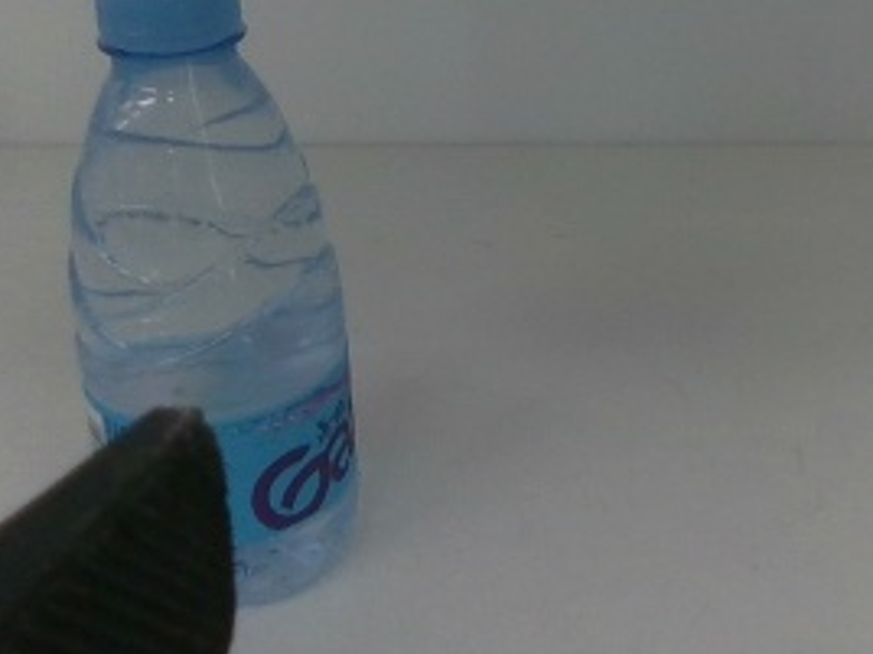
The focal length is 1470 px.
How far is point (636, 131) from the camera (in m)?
0.646
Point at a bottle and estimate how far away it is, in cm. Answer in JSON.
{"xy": [200, 255], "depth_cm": 34.2}
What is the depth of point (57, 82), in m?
0.637
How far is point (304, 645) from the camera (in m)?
0.366
